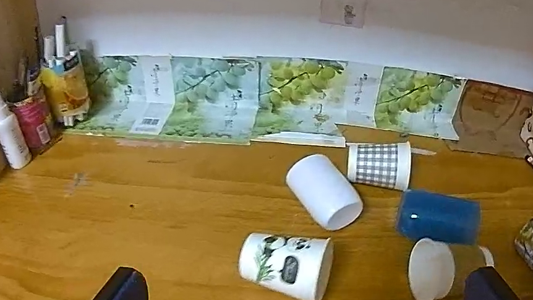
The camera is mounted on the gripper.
Let's figure out how wide the plain white cup @ (323,190) is. Use mm.
62 mm.
Estimate how far the blue cup @ (426,215) lies from the plain white cup @ (323,190) in the physical scene. Use mm.
128 mm.
How far from the camera would you say the blue cup @ (426,215) is? Use mm.
435 mm.
Length of the plain white cup @ (323,190)? Use mm.
101 mm.
